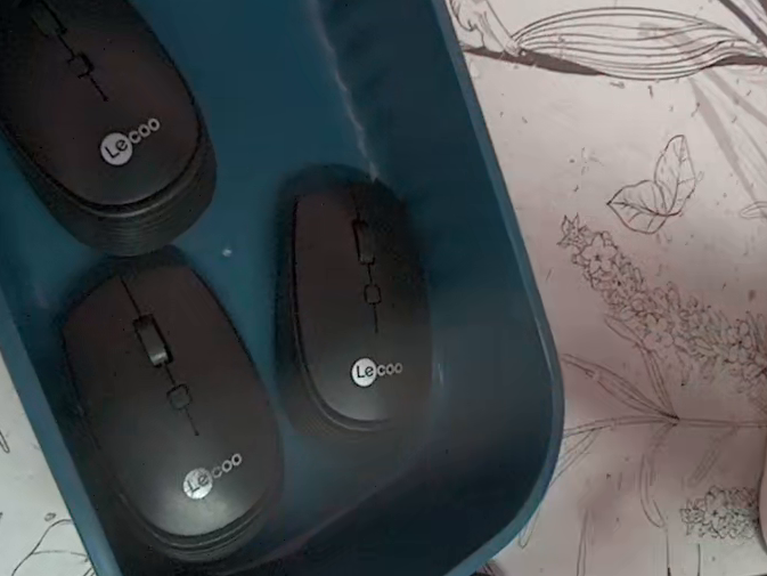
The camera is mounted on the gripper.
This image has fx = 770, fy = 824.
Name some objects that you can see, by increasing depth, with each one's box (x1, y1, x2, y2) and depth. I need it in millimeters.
1. black computer mouse: [63, 253, 283, 563], 248 mm
2. black computer mouse: [279, 180, 433, 432], 281 mm

